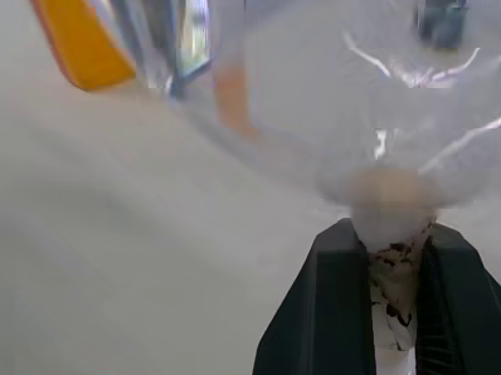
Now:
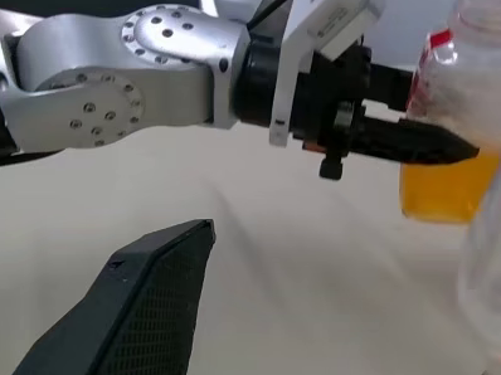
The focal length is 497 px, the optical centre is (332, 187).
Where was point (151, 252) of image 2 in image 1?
on the gripper
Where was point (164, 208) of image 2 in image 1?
out of view
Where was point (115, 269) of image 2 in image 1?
on the gripper
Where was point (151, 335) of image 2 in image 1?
on the gripper
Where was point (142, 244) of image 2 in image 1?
on the gripper
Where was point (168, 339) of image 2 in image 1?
on the gripper
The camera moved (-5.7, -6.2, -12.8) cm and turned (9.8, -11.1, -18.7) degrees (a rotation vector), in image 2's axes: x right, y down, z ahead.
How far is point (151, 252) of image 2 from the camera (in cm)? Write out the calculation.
Match in image 1: it moves with the camera, so can't triangulate
Estimated depth ~ 7.7 cm
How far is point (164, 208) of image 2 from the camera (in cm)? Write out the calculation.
Match in image 1: out of view, so can't triangulate
Estimated depth ~ 40.7 cm
